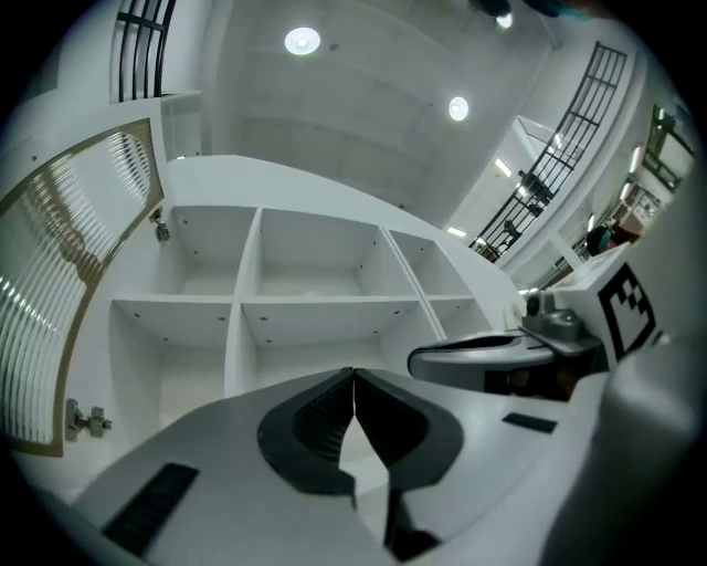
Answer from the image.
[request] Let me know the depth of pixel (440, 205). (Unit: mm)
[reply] 4349 mm
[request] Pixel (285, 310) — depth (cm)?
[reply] 29.3 cm
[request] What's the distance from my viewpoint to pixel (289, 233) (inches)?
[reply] 20.5 in
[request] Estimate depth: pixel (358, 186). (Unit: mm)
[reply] 4002 mm
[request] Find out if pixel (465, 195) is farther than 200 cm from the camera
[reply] yes
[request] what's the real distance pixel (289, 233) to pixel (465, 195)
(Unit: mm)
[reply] 5326 mm
